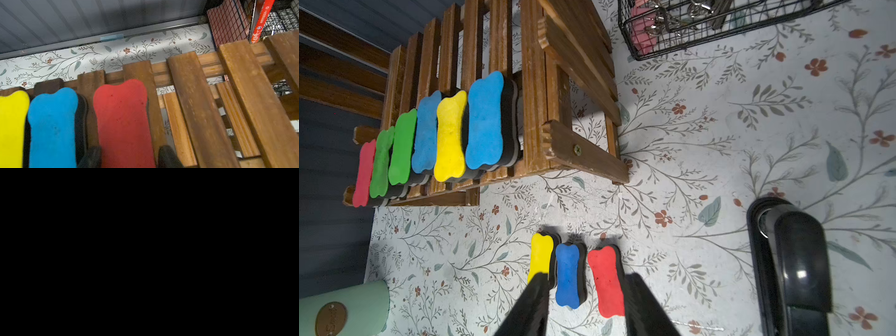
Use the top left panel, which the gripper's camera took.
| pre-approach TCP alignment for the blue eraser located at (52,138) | Left 4.9 centimetres, up 0.2 centimetres. |
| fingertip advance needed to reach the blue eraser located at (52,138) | 0.9 centimetres. |
